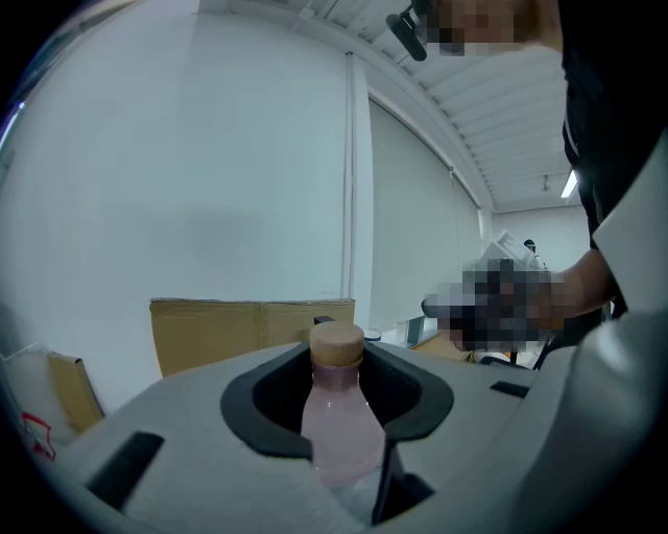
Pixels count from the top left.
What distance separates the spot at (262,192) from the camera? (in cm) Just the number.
42.7
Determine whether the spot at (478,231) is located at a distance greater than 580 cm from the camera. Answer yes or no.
no
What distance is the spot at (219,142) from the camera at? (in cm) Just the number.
34.7
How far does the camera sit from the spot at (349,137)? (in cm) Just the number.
60.4
